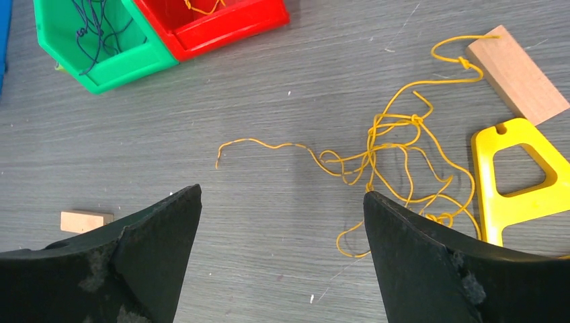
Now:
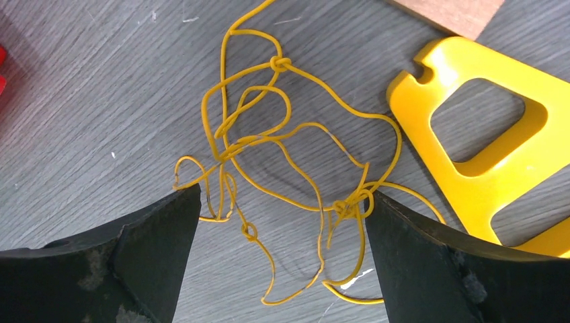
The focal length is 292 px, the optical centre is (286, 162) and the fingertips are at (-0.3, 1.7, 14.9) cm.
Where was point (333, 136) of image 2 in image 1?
[428, 161]
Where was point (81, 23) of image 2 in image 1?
[329, 22]
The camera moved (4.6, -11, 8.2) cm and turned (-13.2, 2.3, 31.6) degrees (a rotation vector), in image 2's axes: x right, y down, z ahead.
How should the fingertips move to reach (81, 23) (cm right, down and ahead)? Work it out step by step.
Same point in image 1: (329, 22)
Lens distortion: small
Without the rotation = (329, 22) rotated by (13.2, -2.3, -31.6) degrees = (211, -69)
Parallax in x = 211 - 81 = 130 px
Pixels from centre = 211 - 286 = -75 px
Depth = (focal length * move right - pixels from centre * move ahead) / parallax = (292 * 4.6 - (-75) * 8.2) / 130 = (1343.2 - (-615)) / 130 = 1958.2 / 130 = 15.1 cm
Right of the camera ≈ -10.8 cm
Down from the camera ≈ -7.3 cm
Offset = (right, down, depth) - fingertips = (-10.8, -7.3, 15.1) - (-0.3, 1.7, 14.9) = (-10.5, -9.0, 0.2) cm
Would closing now pinch that exact spot? no
